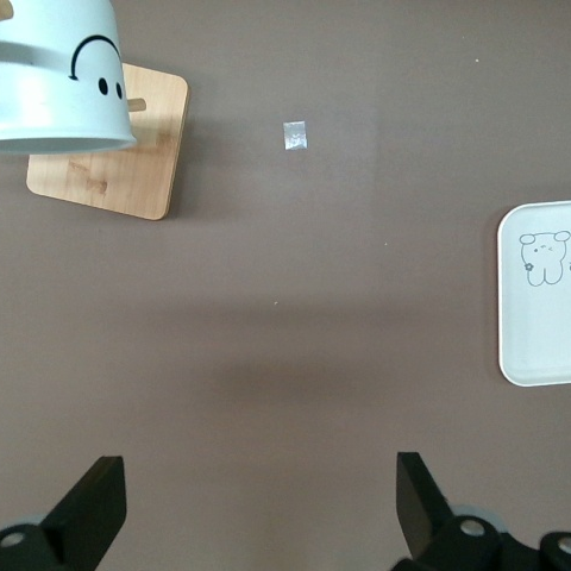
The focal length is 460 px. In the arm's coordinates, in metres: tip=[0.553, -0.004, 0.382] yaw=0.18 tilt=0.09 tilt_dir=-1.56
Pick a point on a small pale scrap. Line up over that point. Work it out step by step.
Small pale scrap: pixel (295, 137)
Spot straight below the gripper: (289, 284)
Error right in the image ≈ 0.010 m
Error up in the image ≈ 0.167 m
Image right, in the arm's axes = (cos(yaw), sin(yaw)) = (cos(0.18), sin(0.18)) = (0.984, 0.179)
Image up, in the arm's axes = (-sin(yaw), cos(yaw)) = (-0.179, 0.984)
Move = error right · image right + error up · image up = 0.010 · (0.984, 0.179) + 0.167 · (-0.179, 0.984) = (-0.020, 0.166) m
Goal = tip + move = (0.553, -0.004) + (-0.020, 0.166) = (0.533, 0.162) m
Length of the move = √((-0.020)² + 0.166²) = 0.167 m
Lined up before moving (within 0.02 m)? 0.167 ≥ 0.02, so no
